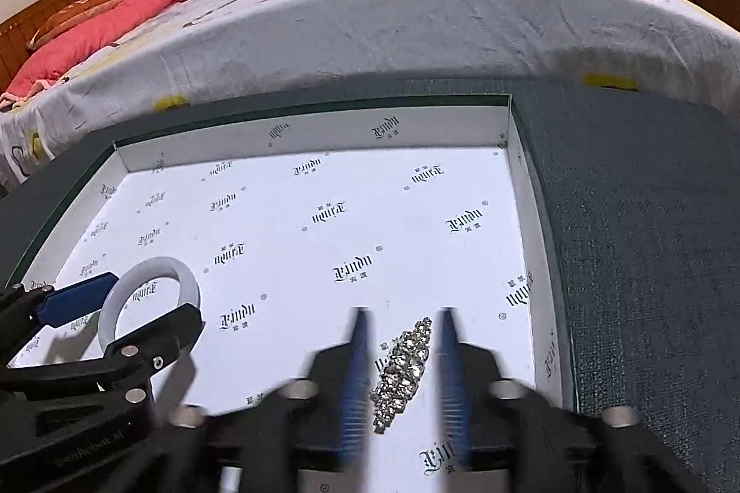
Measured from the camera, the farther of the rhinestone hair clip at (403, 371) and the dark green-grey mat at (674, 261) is the dark green-grey mat.
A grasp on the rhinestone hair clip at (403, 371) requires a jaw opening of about 1.4 centimeters.
